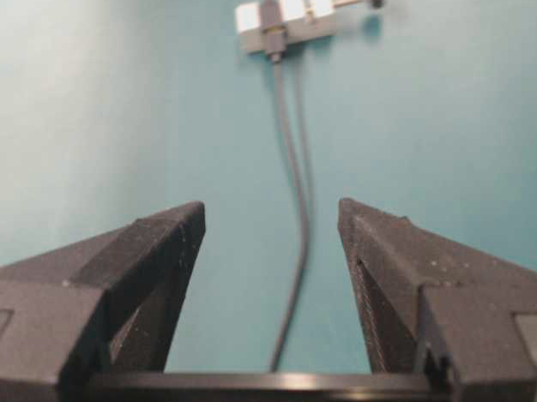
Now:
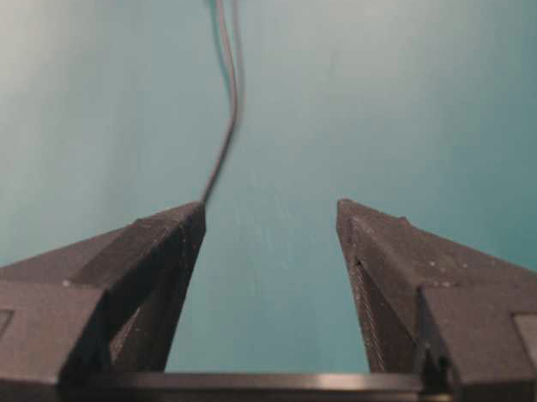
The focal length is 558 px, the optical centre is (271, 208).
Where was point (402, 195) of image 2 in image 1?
hidden
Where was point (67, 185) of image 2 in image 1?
hidden
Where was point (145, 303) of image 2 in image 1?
on the gripper
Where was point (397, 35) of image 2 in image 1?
[488, 121]
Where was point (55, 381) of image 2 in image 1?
on the gripper
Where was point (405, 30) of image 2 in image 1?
[497, 113]
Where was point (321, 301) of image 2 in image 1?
out of view
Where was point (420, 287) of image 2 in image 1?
on the gripper
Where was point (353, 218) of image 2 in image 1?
on the gripper
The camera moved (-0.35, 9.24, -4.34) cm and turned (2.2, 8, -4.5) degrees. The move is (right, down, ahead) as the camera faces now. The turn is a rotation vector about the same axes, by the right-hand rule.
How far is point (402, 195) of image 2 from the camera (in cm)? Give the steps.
Match in image 1: hidden, so can't triangulate
Estimated depth ≈ 31.6 cm
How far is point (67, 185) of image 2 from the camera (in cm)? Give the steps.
Match in image 1: hidden, so can't triangulate
Estimated depth ≈ 32.5 cm
